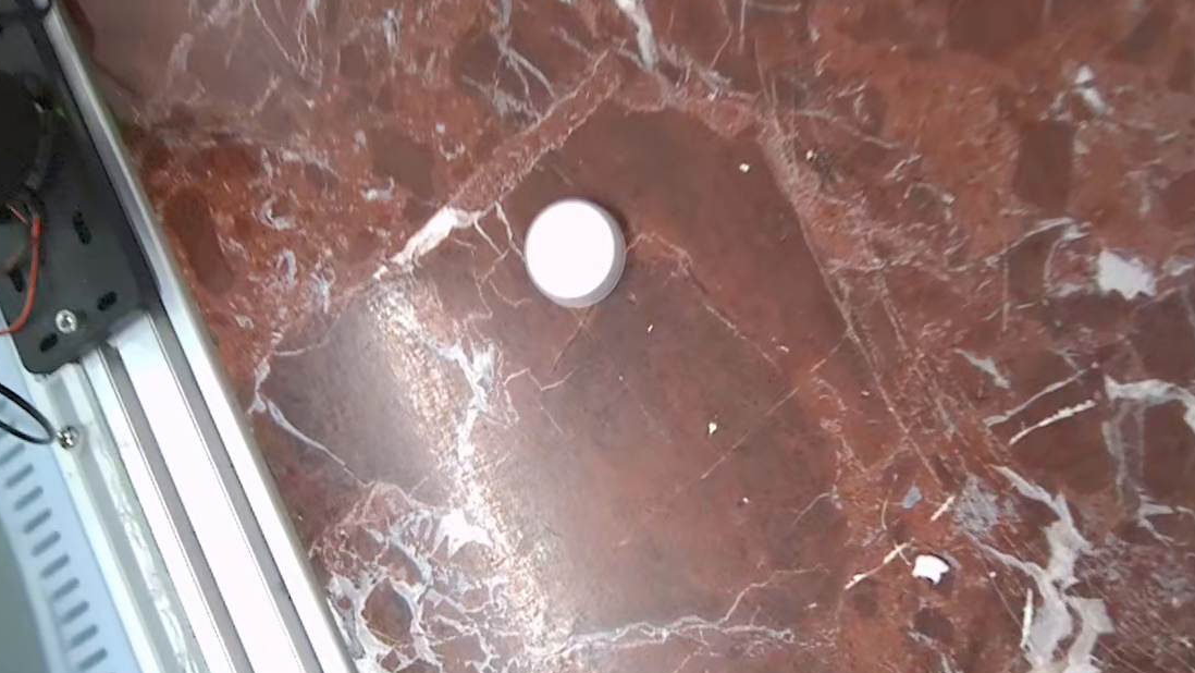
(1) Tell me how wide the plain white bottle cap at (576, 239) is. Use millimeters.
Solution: 40 millimeters
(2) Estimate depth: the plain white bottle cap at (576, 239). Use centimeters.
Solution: 29.6 centimeters
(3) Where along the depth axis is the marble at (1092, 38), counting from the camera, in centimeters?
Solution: 27.3 centimeters
